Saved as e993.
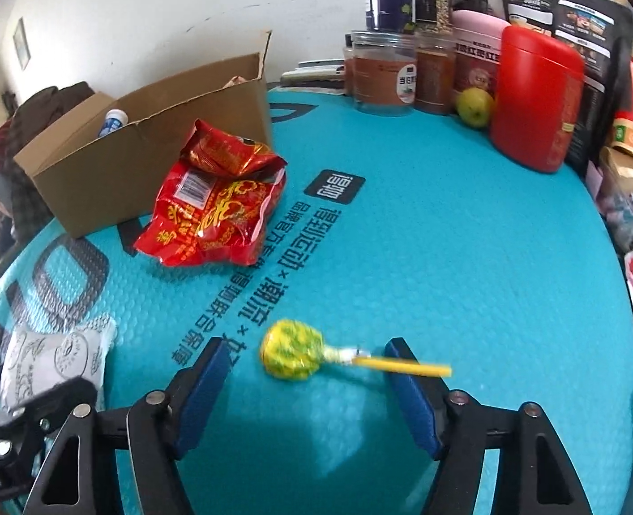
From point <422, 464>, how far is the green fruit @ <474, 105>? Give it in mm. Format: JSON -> {"value_mm": 348}
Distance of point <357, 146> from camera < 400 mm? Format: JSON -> {"value": true}
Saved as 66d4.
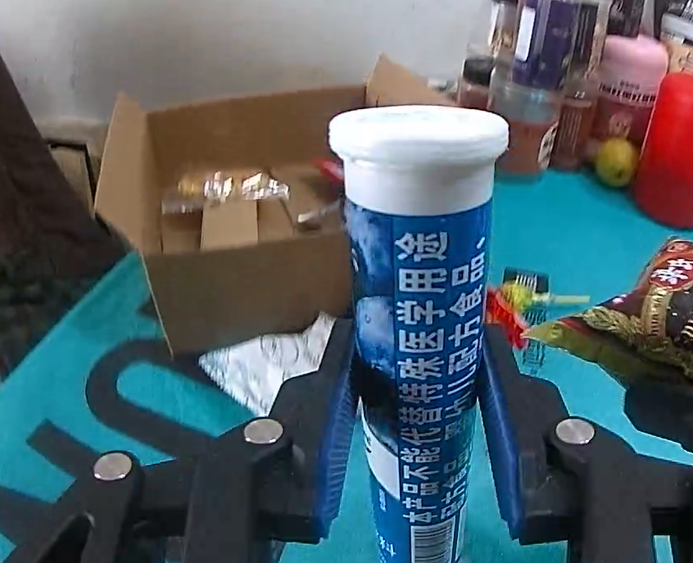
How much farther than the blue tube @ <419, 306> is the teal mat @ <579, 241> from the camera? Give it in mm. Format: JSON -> {"value_mm": 342}
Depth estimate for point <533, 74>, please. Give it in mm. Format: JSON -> {"value_mm": 430}
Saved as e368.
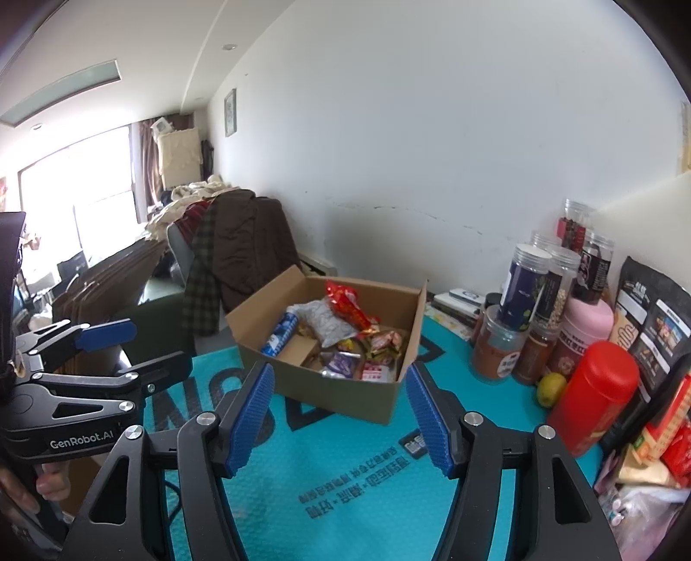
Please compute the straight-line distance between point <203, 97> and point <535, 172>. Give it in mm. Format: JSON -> {"value_mm": 2925}
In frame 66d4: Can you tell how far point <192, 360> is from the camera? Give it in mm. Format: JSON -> {"value_mm": 327}
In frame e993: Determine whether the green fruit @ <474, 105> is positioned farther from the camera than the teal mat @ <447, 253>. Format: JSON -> {"value": true}
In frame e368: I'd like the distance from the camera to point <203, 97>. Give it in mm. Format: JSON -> {"value_mm": 1877}
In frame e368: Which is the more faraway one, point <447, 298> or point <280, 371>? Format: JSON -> {"value": "point <447, 298>"}
